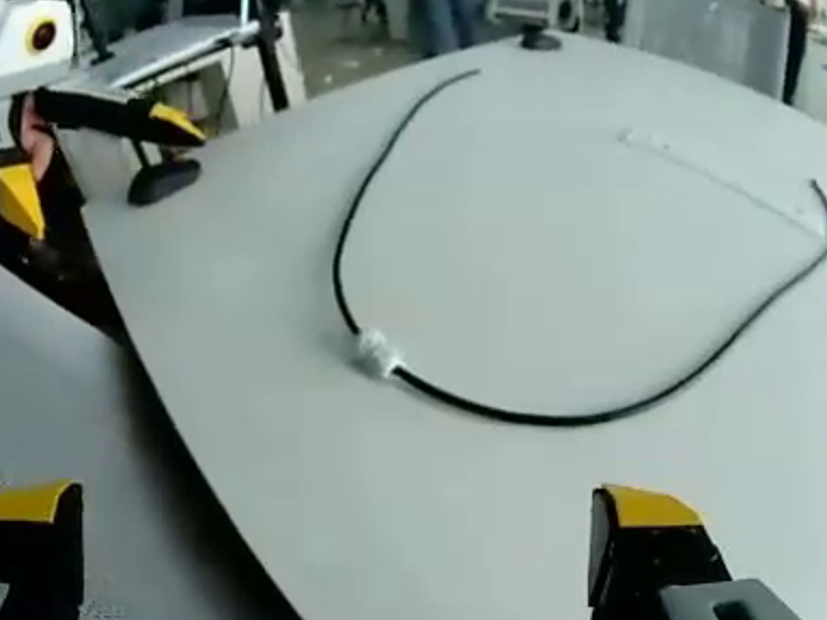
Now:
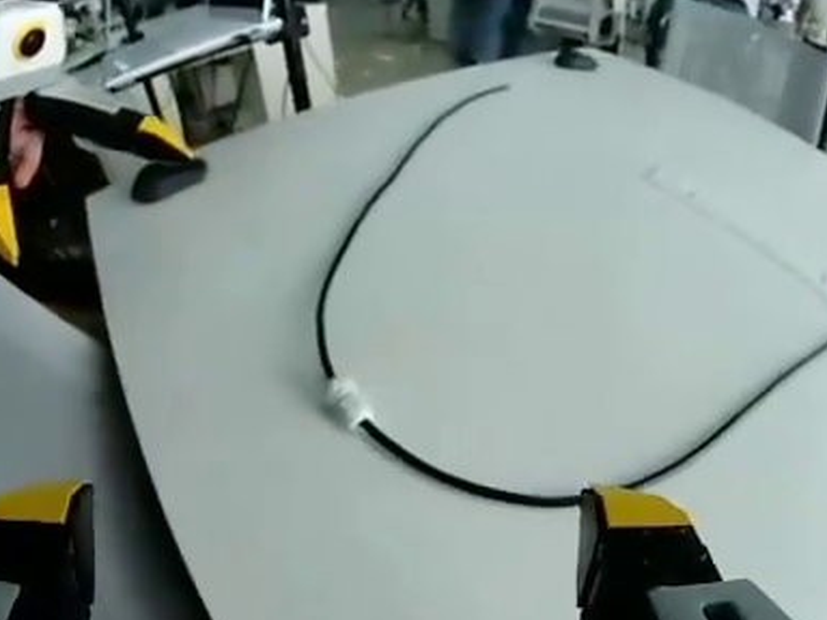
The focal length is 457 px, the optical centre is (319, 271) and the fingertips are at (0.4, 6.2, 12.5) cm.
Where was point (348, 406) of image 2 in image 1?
[380, 356]
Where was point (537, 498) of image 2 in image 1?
[559, 418]
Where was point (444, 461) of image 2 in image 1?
[475, 395]
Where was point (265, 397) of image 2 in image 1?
[294, 360]
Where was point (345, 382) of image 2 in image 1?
[372, 334]
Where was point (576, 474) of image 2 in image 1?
[588, 395]
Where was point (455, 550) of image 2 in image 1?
[496, 473]
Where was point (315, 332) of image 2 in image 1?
[334, 296]
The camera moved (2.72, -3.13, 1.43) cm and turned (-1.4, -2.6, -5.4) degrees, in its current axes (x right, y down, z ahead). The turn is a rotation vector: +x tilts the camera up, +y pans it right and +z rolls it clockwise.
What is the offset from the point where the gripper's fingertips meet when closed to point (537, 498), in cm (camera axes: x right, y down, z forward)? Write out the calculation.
Match in image 1: (559, 418)
Lens distortion: too large to triangulate
Depth by eye: about 20.4 cm
Right of the camera: about 11.7 cm
Down from the camera: about 12.2 cm
From the fingertips = (right, down, depth) - fingertips = (11.7, 12.2, 20.4) - (0.4, 6.2, 12.5) = (11.3, 6.0, 7.9) cm
Would closing now pinch that exact spot? no
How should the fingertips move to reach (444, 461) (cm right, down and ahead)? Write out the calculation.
Match in image 1: (475, 395)
Lens distortion: too large to triangulate
Depth by eye: about 23.5 cm
Right of the camera: about 7.1 cm
Down from the camera: about 10.7 cm
From the fingertips = (right, down, depth) - fingertips = (7.1, 10.7, 23.5) - (0.4, 6.2, 12.5) = (6.7, 4.5, 11.0) cm
Would closing now pinch that exact spot? no
